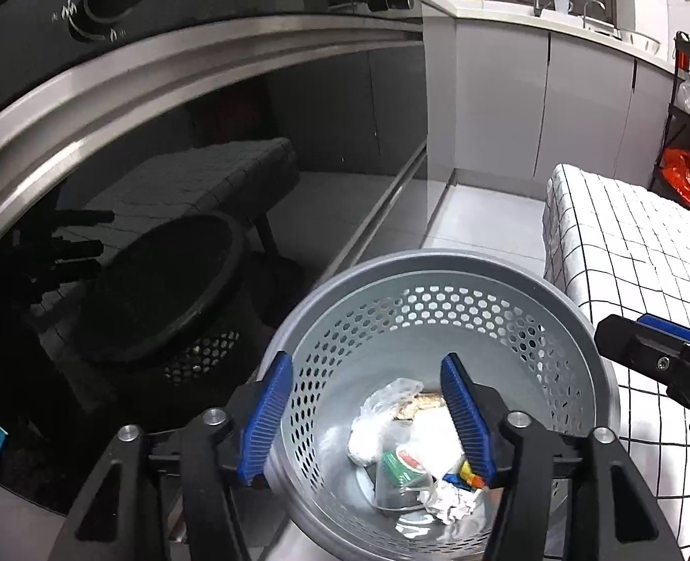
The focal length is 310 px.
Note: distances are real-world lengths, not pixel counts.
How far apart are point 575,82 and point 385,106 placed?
35.85 inches

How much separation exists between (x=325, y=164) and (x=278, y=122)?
98 millimetres

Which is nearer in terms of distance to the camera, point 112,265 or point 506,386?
point 112,265

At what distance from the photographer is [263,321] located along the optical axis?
31.3 centimetres

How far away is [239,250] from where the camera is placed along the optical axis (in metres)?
0.260

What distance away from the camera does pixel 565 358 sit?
20.8cm

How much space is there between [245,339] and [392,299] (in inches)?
5.97

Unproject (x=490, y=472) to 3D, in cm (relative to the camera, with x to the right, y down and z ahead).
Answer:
(3.5, 4.8, 5.9)

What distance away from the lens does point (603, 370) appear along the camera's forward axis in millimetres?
159

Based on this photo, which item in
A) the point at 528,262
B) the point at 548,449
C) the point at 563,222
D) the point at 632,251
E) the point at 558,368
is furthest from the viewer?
the point at 528,262

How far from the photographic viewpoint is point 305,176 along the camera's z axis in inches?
12.25

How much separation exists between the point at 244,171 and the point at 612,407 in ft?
1.089

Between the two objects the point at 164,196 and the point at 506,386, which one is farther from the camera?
the point at 506,386

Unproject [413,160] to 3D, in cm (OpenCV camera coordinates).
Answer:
(14.7, -26.4, 63.0)

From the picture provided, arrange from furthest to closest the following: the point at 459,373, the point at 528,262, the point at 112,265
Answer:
1. the point at 528,262
2. the point at 112,265
3. the point at 459,373

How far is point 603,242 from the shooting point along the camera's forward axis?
283mm

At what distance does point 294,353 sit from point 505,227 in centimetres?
102.8

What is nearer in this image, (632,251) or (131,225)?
(131,225)

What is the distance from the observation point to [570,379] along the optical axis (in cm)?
19.7

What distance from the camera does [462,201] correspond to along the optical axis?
3.799 feet

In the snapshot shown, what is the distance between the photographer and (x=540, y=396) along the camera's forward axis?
24.2cm

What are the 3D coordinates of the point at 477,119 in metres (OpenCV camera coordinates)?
(0.508, -0.636, 1.013)

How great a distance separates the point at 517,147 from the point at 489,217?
328 mm
